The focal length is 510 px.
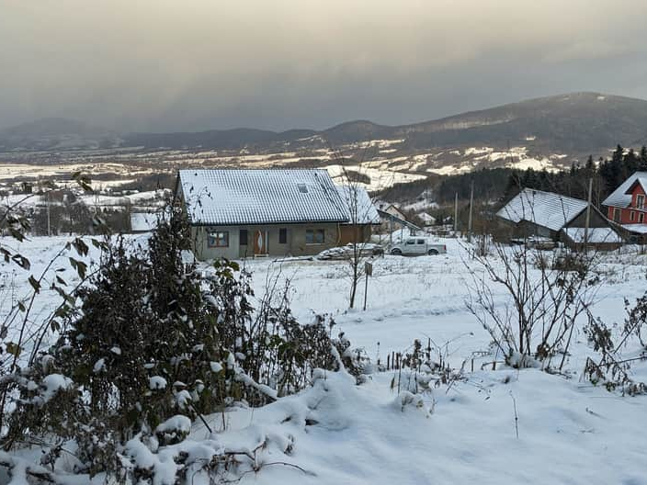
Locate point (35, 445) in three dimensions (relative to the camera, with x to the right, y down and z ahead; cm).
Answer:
(-181, 128, 321)

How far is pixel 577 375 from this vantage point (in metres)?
5.01

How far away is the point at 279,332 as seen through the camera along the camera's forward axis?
5.37m

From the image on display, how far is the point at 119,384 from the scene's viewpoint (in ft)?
10.7

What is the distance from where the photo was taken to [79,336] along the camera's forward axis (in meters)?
3.28

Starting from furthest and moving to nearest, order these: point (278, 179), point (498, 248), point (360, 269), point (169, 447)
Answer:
point (278, 179), point (360, 269), point (498, 248), point (169, 447)

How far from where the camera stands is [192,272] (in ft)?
12.1

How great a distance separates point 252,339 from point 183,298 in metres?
0.99

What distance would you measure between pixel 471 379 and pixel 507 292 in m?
8.97

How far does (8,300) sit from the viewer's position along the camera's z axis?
13.6 meters

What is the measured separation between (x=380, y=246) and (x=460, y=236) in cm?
2018

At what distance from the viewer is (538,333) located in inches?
296

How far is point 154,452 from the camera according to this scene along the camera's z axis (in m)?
2.83

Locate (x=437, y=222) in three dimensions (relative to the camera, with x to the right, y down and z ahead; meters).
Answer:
(14.74, -2.57, 66.77)

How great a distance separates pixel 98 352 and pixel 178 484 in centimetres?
101

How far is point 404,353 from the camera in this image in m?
6.71

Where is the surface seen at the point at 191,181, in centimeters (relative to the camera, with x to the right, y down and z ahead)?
(-780, -361, 3028)

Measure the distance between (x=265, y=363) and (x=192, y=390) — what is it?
1.30 meters

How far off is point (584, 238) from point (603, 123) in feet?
196

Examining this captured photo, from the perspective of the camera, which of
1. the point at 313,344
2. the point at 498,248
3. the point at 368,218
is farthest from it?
the point at 368,218

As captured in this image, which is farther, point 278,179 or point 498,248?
point 278,179

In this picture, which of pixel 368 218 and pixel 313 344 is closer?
pixel 313 344
